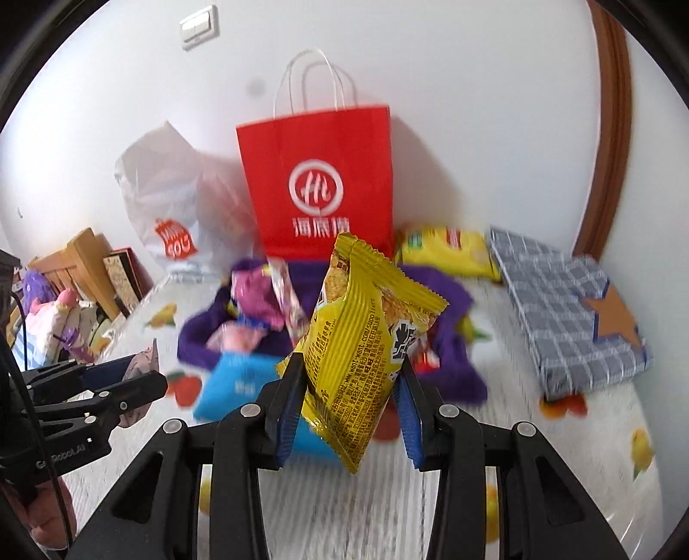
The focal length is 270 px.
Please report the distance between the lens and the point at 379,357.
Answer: 89 mm
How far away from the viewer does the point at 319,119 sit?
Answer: 300 mm
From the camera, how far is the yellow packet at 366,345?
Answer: 88 mm
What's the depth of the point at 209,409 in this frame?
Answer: 204 mm
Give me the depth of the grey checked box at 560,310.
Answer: 310 mm
